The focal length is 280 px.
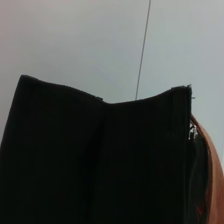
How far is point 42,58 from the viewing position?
1.636 feet

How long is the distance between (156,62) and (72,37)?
228 millimetres

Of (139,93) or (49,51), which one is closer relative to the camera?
(49,51)

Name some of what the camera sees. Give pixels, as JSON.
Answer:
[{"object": "strap", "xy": [216, 187]}]

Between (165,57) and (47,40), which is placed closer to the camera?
(47,40)

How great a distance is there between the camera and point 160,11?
2.163 feet

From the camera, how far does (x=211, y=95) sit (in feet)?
2.69

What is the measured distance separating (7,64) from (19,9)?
0.09m

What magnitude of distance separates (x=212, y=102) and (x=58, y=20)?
513 mm

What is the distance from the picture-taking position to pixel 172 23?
0.69m

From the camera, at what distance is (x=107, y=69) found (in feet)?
1.93

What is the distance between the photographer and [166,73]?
697 millimetres

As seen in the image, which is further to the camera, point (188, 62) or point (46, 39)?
point (188, 62)

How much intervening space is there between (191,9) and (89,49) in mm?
319

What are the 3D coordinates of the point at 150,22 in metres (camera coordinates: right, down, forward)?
(0.084, -0.201, 0.645)

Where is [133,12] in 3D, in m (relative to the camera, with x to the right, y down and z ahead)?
(0.045, -0.212, 0.611)

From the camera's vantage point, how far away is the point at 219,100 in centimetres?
84.8

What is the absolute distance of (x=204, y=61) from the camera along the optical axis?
2.570ft
